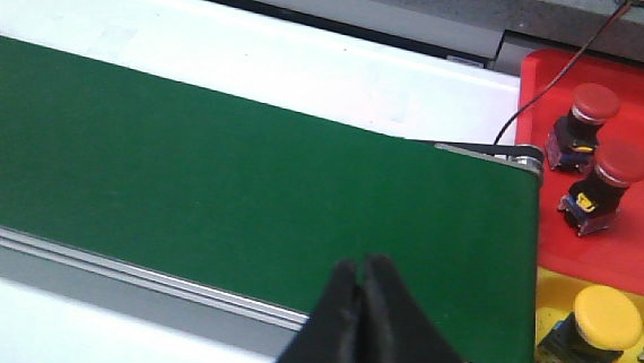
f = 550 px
From the image, the width of the yellow button at (608, 320) is estimated at 37 mm.
The actual distance between the red button cap at (621, 162) and the green conveyor belt at (197, 184) is close to 294 mm.
The camera is separated from the yellow button at (608, 320) by 316 mm.
